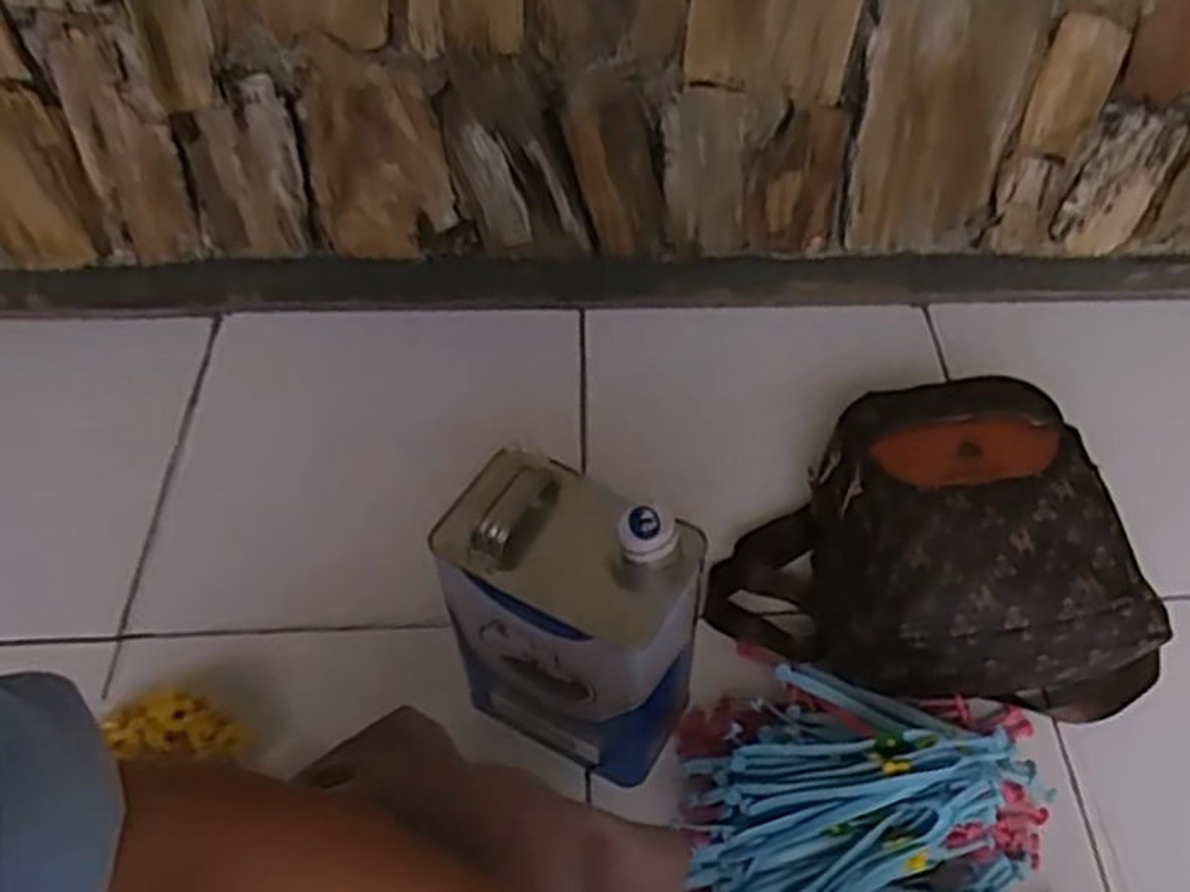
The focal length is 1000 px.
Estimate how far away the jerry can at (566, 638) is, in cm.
74.0
